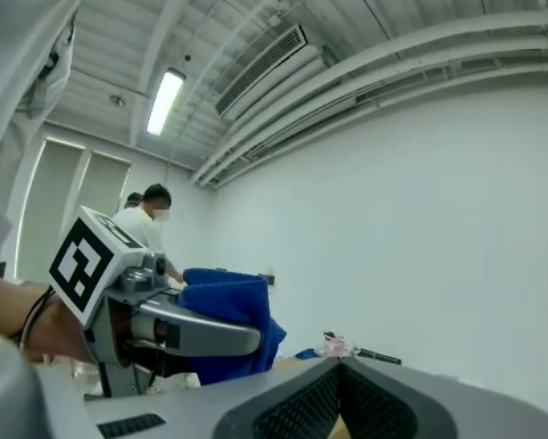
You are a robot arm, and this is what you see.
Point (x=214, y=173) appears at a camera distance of 370.3 centimetres.
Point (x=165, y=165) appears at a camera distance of 414.1 centimetres.
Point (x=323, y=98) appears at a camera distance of 160.9 centimetres.
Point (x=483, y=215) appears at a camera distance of 71.1 centimetres.
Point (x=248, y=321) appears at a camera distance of 15.6 centimetres.
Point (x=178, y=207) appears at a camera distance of 407.8 centimetres.
